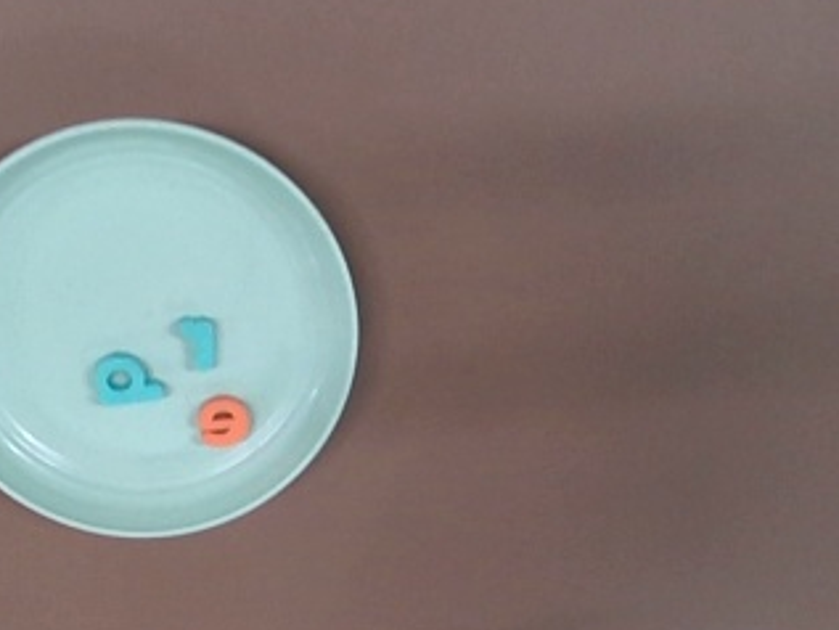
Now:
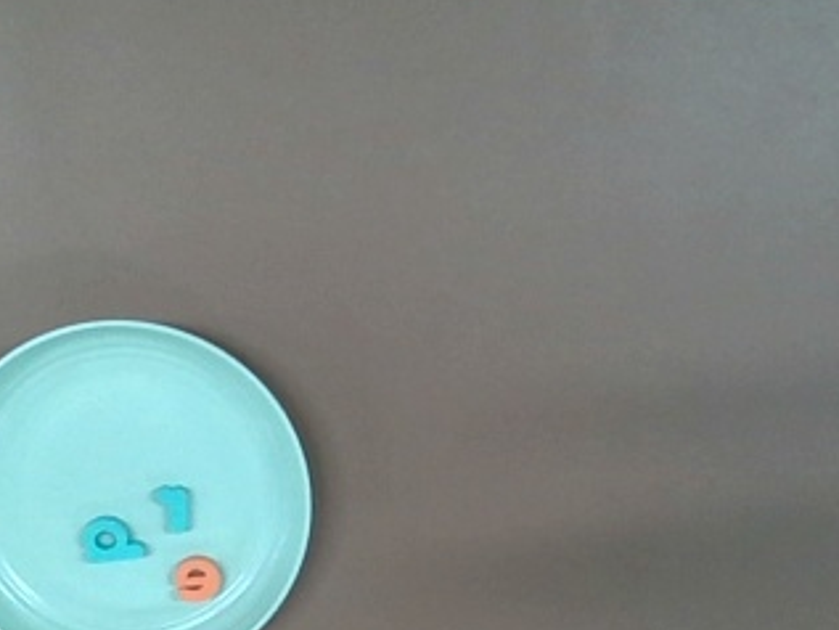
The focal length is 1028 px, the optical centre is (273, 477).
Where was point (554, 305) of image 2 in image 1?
[641, 102]
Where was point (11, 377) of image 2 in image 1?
[4, 188]
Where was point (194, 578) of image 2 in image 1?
[220, 421]
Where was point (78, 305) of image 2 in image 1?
[80, 98]
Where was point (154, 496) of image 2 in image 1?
[174, 328]
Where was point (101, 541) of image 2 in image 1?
[115, 381]
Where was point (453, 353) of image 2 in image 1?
[523, 159]
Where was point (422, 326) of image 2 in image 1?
[489, 127]
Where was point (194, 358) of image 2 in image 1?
[224, 165]
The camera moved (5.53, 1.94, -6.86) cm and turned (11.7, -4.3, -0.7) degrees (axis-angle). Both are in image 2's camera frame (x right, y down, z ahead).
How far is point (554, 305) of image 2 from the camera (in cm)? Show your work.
Same point in image 1: (641, 102)
Lens distortion: small
Without the rotation = (641, 102) rotated by (-11.7, 4.3, 0.7) degrees = (712, 324)
Disparity in x = 712 - 554 = 158 px
Pixels from centre = 712 - 273 = 439 px
Depth = (focal length · move right - pixels from centre · move ahead) / disparity = (1028 · 5.53 - 439 · (-6.86)) / 158 = (5684.84 - (-3011.54)) / 158 = 8696.38 / 158 = 55.0 cm
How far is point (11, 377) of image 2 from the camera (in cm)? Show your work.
Same point in image 1: (4, 188)
Lens distortion: small
Without the rotation = (4, 188) rotated by (-11.7, 4.3, 0.7) degrees = (95, 405)
Disparity in x = 95 - 11 = 84 px
Pixels from centre = 95 - 273 = -178 px
Depth = (focal length · move right - pixels from centre · move ahead) / disparity = (1028 · 5.53 - (-178) · (-6.86)) / 84 = (5684.84 - 1221.08) / 84 = 4463.76 / 84 = 53.1 cm
